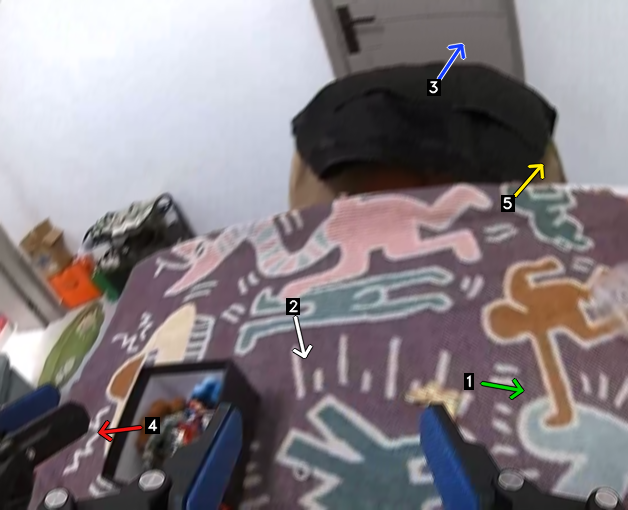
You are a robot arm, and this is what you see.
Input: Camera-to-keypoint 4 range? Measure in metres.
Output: 0.306 m
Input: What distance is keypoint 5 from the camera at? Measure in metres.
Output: 0.490 m
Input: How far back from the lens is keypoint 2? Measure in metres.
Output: 0.315 m
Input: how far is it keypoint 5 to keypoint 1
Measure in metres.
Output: 0.436 m
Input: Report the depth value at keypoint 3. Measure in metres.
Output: 1.277 m
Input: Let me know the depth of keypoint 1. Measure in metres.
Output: 0.220 m
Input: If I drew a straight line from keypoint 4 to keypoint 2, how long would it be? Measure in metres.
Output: 0.255 m
